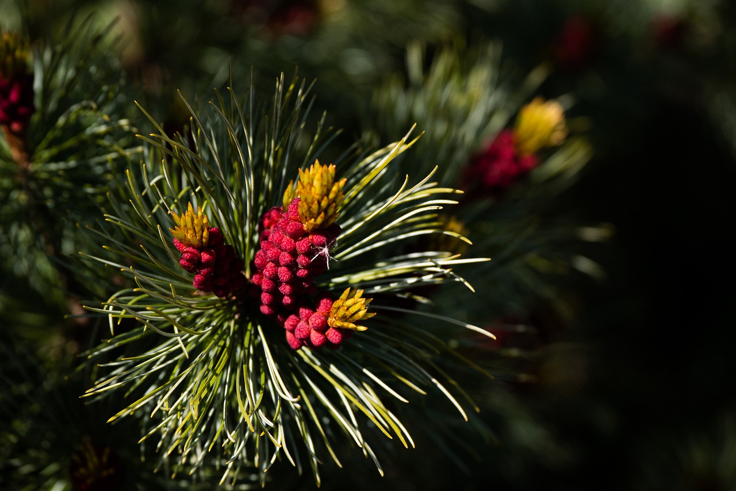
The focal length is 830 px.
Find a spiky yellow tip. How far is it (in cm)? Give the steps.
Location: (318, 196)
Edges: (317, 228), (318, 160)
Span in the image = √((318 − 317)² + (228 − 160)²) = 68 px
Actual span ≈ 1.5 cm
Distance from the camera = focal length × actual span ÷ span in the image = 830 × 1.5 ÷ 68 = 18.3 cm
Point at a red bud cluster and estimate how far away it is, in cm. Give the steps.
Location: (291, 265)
Edges: (289, 343), (294, 199)
Span in the image = √((294 − 289)² + (343 − 199)²) = 144 px
Actual span ≈ 3.4 cm
Distance from the camera = focal length × actual span ÷ span in the image = 830 × 3.4 ÷ 144 = 19.6 cm
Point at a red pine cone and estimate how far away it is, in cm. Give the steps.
Location: (499, 164)
Edges: (467, 183), (533, 154)
Span in the image = √((533 − 467)² + (183 − 154)²) = 72 px
Actual span ≈ 2.4 cm
Distance from the camera = focal length × actual span ÷ span in the image = 830 × 2.4 ÷ 72 = 27.7 cm
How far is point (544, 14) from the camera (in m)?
0.38
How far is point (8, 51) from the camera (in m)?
0.22
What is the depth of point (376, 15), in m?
0.38
